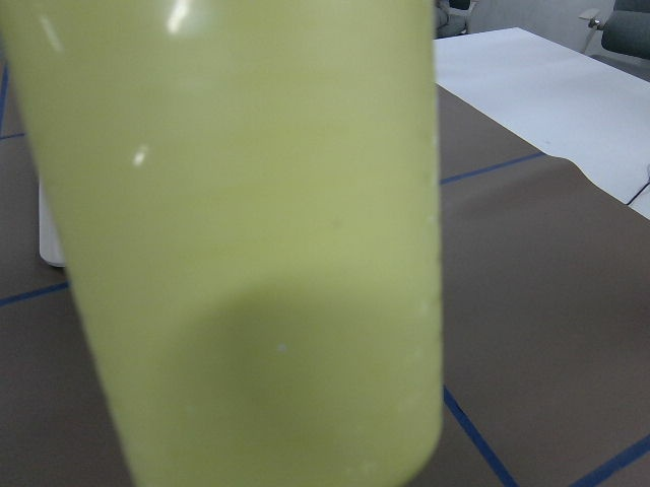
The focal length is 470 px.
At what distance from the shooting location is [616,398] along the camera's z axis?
16.76 inches

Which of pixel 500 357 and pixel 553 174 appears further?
pixel 553 174

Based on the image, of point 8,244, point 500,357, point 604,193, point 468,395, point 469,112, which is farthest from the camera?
point 469,112

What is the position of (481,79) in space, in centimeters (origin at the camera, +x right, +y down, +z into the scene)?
(41.1, -42.9, 123.9)

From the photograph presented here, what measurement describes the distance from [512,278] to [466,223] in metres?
0.10

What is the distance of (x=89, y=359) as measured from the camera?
1.485ft

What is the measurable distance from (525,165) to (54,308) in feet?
2.18

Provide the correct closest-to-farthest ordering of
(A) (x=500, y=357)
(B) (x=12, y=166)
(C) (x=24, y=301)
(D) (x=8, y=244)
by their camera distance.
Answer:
(A) (x=500, y=357)
(C) (x=24, y=301)
(D) (x=8, y=244)
(B) (x=12, y=166)

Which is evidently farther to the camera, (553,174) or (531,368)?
(553,174)

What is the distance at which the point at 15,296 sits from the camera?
0.51 meters

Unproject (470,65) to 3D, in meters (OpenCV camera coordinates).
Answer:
(0.404, -0.494, 1.312)

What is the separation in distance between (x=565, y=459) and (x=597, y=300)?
201 mm

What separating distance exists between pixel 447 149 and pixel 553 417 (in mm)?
463

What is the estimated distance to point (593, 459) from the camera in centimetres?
38.4

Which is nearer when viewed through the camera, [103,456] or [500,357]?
[103,456]

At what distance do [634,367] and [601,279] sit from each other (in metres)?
0.12

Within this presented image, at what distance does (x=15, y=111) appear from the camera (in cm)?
85.2

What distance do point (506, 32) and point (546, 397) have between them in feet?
4.68

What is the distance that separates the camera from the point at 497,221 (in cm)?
61.9

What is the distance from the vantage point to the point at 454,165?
0.72m

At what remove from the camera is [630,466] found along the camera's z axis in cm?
37.9

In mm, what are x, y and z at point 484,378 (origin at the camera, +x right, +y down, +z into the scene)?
(149, 129, 440)

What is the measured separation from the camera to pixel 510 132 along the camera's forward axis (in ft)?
2.63
